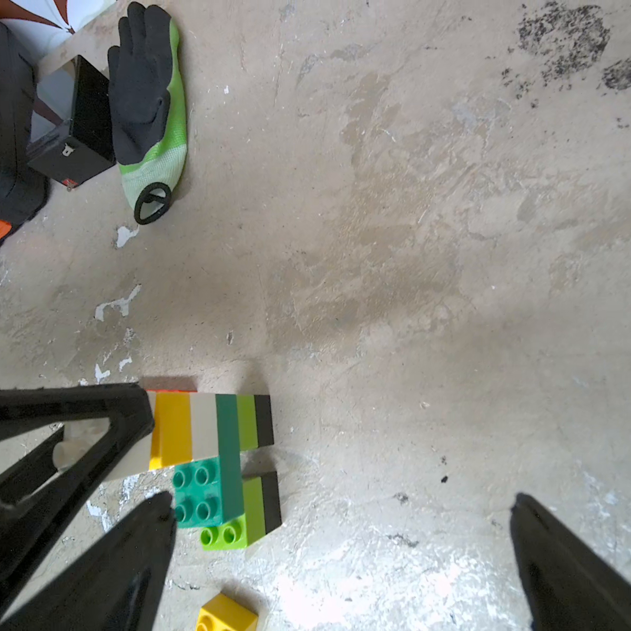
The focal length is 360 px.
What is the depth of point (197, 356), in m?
0.286
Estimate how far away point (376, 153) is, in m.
0.263
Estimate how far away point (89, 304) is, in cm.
34.8
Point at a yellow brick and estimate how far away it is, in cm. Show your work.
Position in the image: (216, 610)
Edges: (200, 612), (252, 612)
Span in the image = 252 - 200 = 52 px
True span ≈ 3.2 cm
Distance from the camera = focal length * true span / span in the image = 360 * 3.2 / 52 = 22.2 cm
